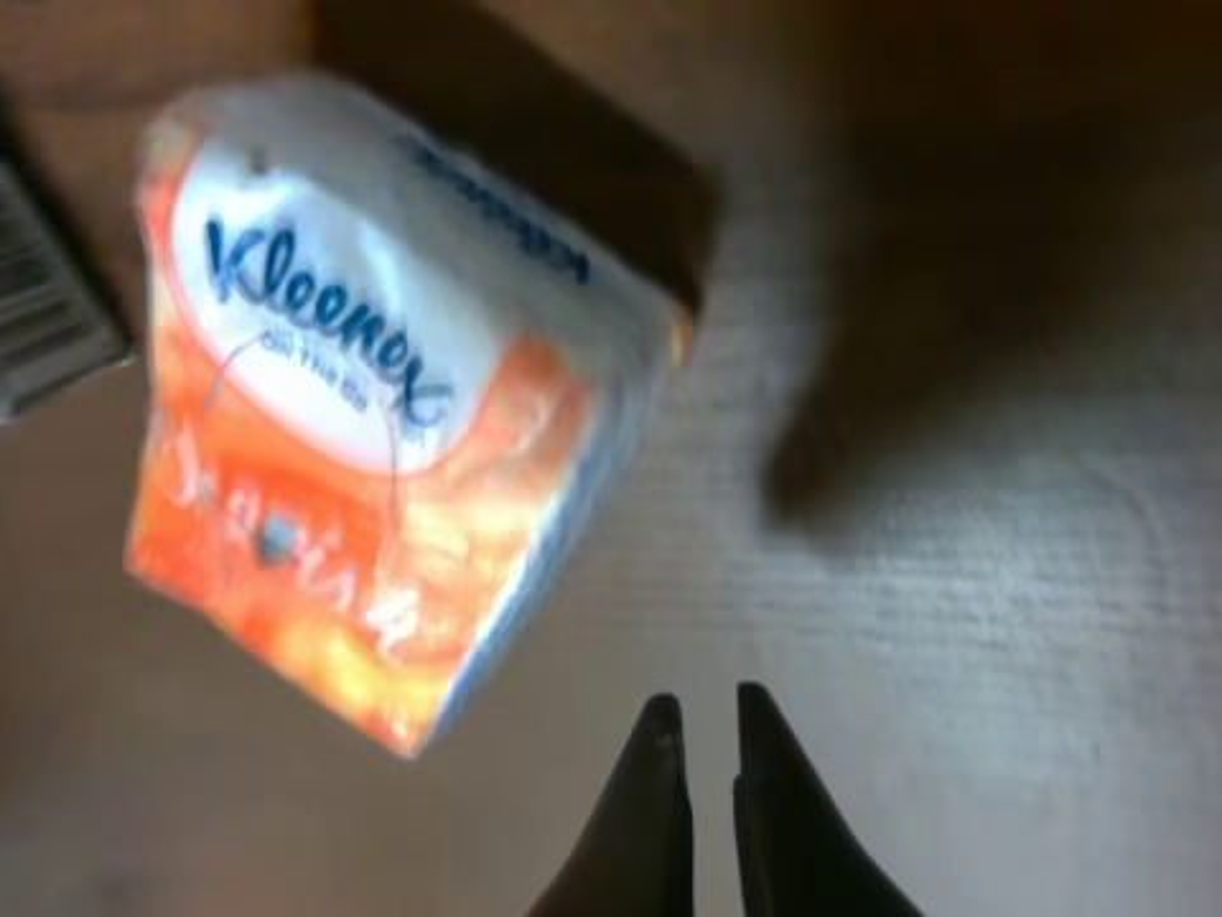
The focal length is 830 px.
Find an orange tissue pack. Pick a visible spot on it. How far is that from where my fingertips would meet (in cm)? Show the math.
Where the fingertips would meet: pixel (683, 758), depth: about 9.5 cm
Orange tissue pack: pixel (413, 347), depth: about 8.0 cm
Ahead = object depth - fingertip depth = 8.0 - 9.5 = -1.5 cm
Right of the fingertips: about -2.6 cm
Down from the fingertips: about -4.5 cm
Straight-line distance = sqrt(ahead^2 + right^2 + down^2) = sqrt((-1.5)^2 + (-2.6)^2 + (-4.5)^2) = 5.4 cm
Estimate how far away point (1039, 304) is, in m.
0.08
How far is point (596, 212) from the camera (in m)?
0.10
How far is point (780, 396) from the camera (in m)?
0.10
